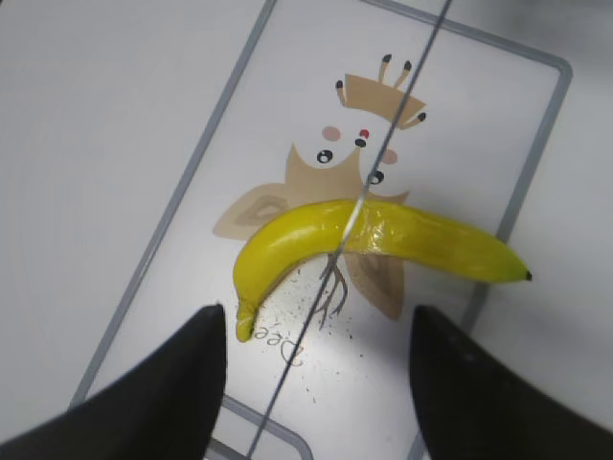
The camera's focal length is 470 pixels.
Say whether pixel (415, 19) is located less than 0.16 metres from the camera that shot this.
No
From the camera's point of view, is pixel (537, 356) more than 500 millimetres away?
No
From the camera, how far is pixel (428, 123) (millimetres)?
Approx. 326 millimetres
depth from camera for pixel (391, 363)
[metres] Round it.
Approx. 0.31 metres
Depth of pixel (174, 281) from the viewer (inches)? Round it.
Approx. 13 inches
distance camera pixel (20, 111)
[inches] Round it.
Approx. 15 inches
